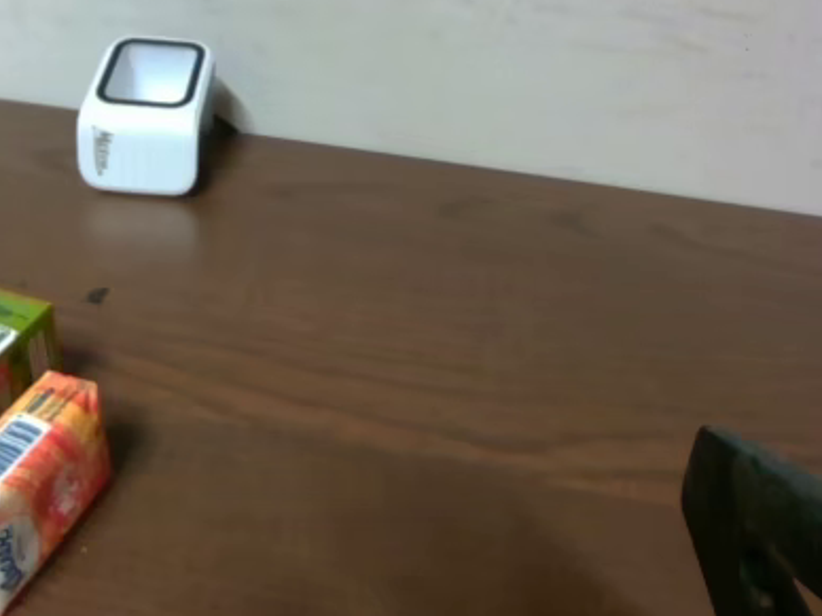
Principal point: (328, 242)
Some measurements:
Question: Along the camera's axes (x right, y down, z forward), how many centimeters is the white scanner from the gripper's fingertips in x, in y, and in z? Make each value positive if it lies on that axis's positive side of the fingertips.
Answer: (-12.9, -12.0, 39.0)

